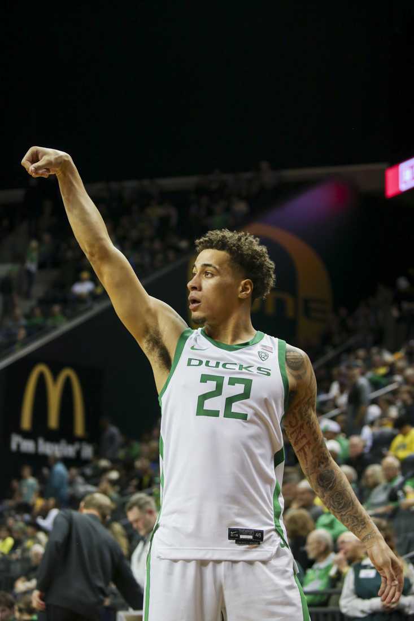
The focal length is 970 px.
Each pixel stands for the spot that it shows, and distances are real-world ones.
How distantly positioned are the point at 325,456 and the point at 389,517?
224 inches

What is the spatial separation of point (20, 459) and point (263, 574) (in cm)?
1568

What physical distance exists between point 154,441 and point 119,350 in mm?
3464

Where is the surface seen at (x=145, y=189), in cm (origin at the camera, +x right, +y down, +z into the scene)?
(-160, -314, 2527)

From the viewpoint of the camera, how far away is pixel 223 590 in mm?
3191

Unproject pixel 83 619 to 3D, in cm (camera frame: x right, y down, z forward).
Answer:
(-87, 217, 680)

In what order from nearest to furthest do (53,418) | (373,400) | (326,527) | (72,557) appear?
1. (72,557)
2. (326,527)
3. (373,400)
4. (53,418)

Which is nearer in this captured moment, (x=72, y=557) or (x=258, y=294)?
(x=258, y=294)

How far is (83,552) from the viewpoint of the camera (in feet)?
22.4

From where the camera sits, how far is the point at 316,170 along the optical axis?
24266 millimetres

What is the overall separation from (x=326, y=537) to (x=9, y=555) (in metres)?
5.22

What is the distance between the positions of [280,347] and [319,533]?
4.55 meters

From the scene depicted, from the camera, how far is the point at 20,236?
24.4 meters

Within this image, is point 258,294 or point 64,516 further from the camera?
point 64,516

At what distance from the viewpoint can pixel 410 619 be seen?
688 cm

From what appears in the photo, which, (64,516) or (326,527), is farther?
(326,527)

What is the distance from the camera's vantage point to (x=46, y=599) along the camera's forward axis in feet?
22.2

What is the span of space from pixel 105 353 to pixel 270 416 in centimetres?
1710

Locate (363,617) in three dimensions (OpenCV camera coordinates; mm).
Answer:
(1102, 2166, 6832)

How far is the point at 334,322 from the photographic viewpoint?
73.9 ft

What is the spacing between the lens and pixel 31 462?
1848 cm

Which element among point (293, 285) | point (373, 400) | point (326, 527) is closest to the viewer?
point (326, 527)

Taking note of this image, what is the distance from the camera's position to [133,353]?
67.8 feet
